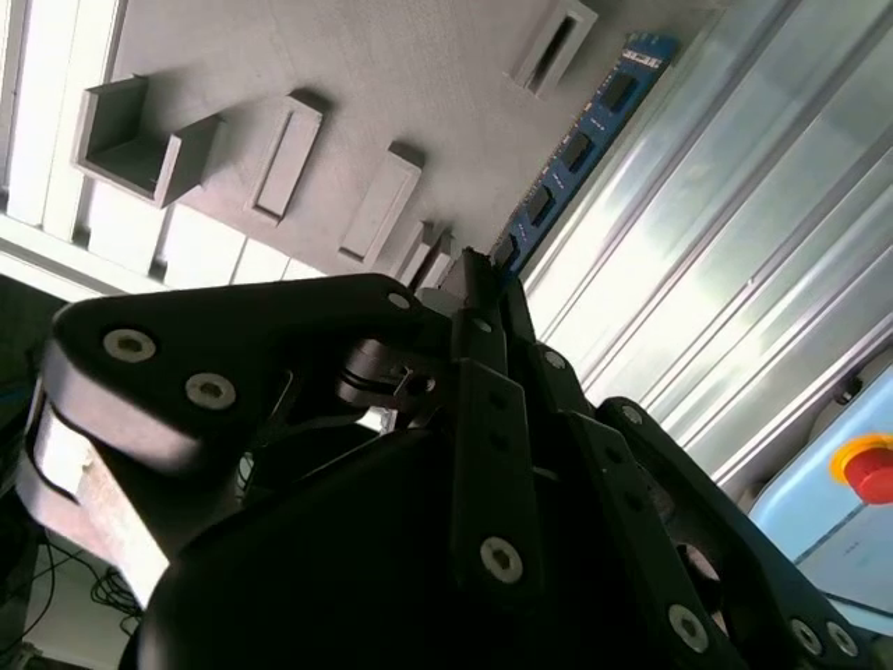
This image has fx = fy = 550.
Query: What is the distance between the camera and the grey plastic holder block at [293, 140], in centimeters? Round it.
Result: 24
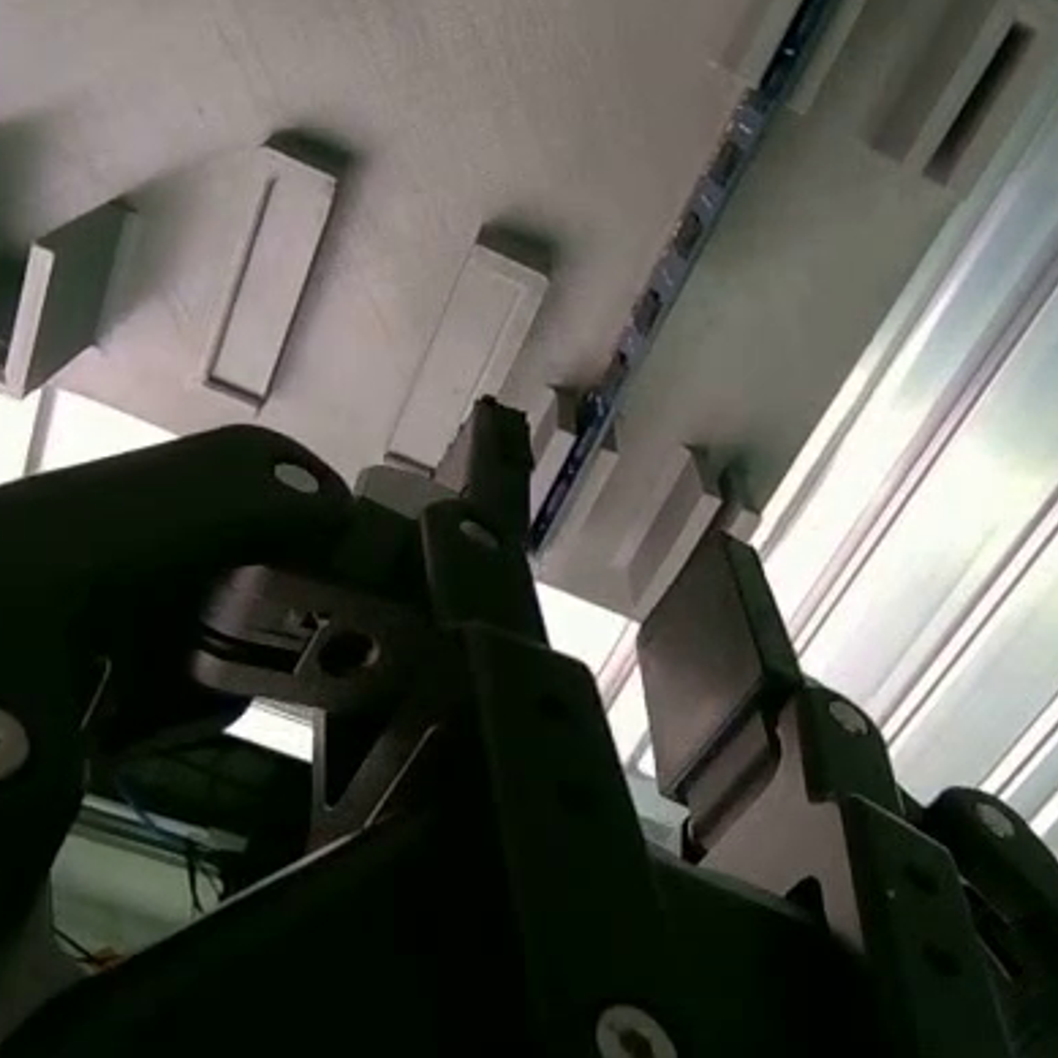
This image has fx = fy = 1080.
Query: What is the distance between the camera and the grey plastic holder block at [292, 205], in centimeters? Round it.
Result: 22
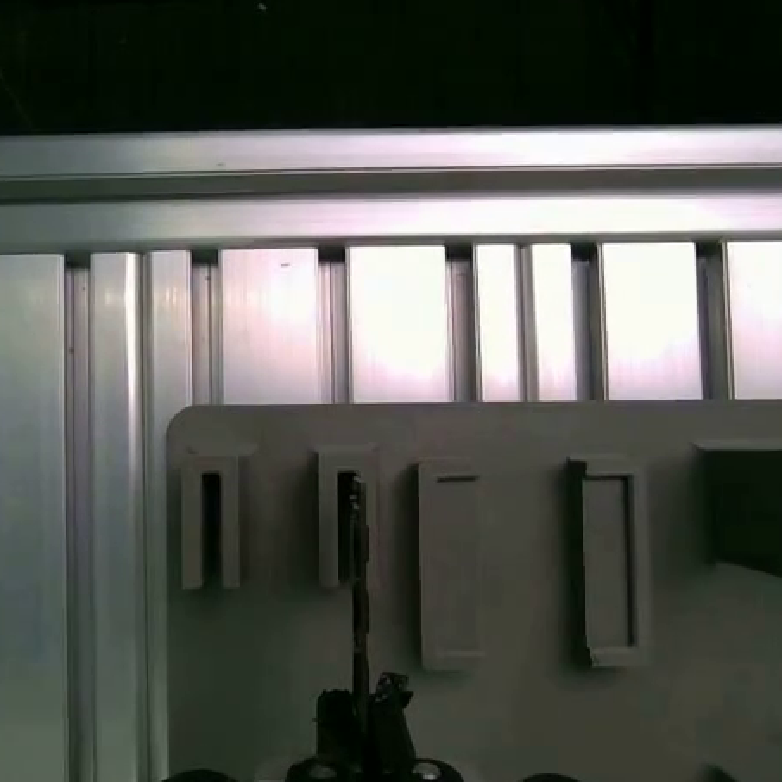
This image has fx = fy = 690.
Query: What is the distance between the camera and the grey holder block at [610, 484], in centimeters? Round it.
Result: 20
